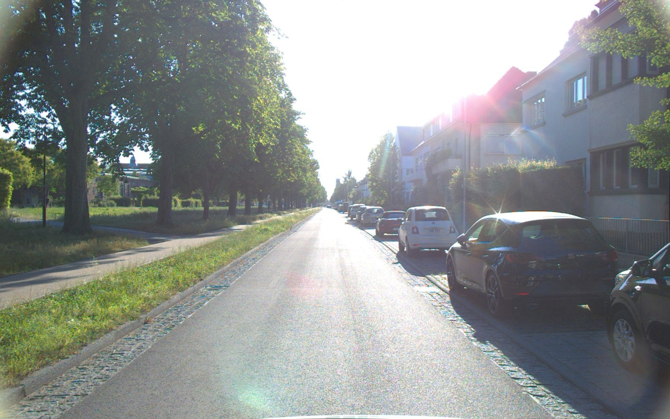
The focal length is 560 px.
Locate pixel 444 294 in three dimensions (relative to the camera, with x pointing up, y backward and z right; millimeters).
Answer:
(-1552, -10350, 1907)

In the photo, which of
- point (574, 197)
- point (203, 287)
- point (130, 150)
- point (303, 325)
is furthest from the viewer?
point (130, 150)

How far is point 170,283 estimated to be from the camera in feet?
33.0

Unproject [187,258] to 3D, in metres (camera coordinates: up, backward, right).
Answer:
(-1.26, -14.19, -3.86)

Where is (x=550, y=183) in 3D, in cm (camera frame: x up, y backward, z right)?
(73, -1882, 700)

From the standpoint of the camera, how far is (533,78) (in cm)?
2595

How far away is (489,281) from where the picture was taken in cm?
830

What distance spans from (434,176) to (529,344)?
42.1 meters

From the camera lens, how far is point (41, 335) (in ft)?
20.4

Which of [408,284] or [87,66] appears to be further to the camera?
[87,66]

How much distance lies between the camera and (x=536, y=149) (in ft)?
85.7

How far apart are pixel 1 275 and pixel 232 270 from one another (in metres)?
5.07

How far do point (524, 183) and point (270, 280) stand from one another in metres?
11.4

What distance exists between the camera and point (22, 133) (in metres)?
21.9

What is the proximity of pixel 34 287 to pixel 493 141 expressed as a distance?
117 ft

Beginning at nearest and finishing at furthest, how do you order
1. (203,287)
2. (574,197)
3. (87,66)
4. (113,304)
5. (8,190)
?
(113,304) < (203,287) < (87,66) < (574,197) < (8,190)

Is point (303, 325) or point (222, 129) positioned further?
point (222, 129)

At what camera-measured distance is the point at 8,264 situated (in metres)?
11.4

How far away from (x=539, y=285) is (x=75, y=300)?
247 inches

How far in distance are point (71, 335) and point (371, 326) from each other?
3.62m

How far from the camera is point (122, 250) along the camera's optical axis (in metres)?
17.2

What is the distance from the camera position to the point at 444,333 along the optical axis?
7100 mm

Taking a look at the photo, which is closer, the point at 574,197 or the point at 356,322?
the point at 356,322
